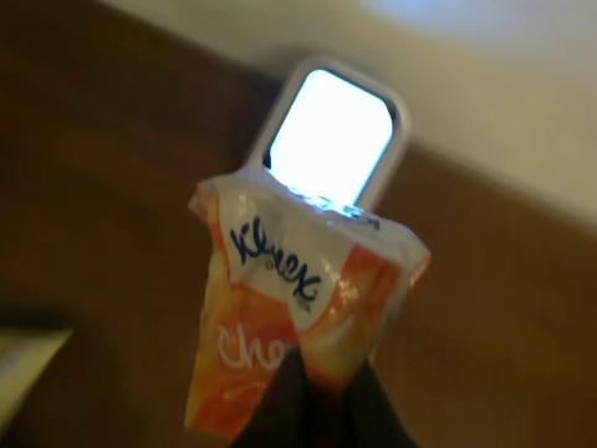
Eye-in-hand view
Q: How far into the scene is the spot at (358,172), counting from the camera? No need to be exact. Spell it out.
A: Twenty-eight centimetres
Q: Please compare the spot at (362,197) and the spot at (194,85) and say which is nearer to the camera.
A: The spot at (362,197)
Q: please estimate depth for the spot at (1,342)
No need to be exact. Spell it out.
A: Twenty-eight centimetres
